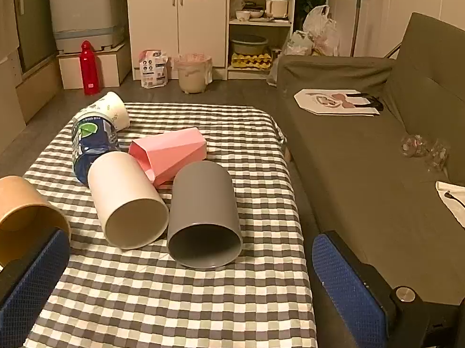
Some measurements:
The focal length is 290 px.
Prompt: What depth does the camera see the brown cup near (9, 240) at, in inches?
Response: 10.8 in.

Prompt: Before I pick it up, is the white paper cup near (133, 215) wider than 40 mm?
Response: Yes.

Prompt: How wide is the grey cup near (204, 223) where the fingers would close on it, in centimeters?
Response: 6.3 cm.

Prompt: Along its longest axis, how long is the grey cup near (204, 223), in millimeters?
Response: 112 mm.

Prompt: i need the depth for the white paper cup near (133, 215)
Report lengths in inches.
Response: 10.9 in.

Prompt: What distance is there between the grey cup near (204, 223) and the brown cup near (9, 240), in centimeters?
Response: 22.6 cm.

